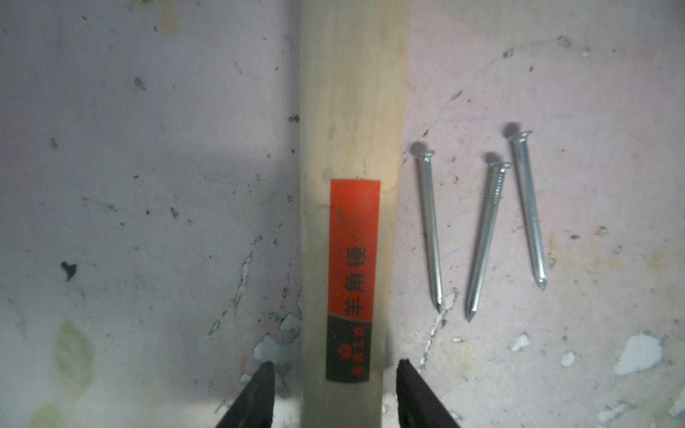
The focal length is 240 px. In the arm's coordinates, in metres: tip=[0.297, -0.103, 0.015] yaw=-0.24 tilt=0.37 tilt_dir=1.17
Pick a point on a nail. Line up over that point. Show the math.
Nail: pixel (498, 168)
Where the gripper would land: (334, 365)
Offset right in the picture ≈ 0.064 m
Offset up in the picture ≈ 0.072 m
Picture right, in the arm's axes = (cos(yaw), sin(yaw)) = (cos(-0.24), sin(-0.24)) = (0.971, -0.238)
Picture up, in the arm's axes = (-sin(yaw), cos(yaw)) = (0.238, 0.971)
Move = offset right × picture right + offset up × picture up = 0.064 × (0.971, -0.238) + 0.072 × (0.238, 0.971) = (0.079, 0.055) m
New position = tip + move = (0.297, -0.103) + (0.079, 0.055) = (0.376, -0.048) m
Distance to move = √(0.079² + 0.055²) = 0.096 m
Lined up already (within 0.02 m)? 0.096 ≥ 0.02, so no
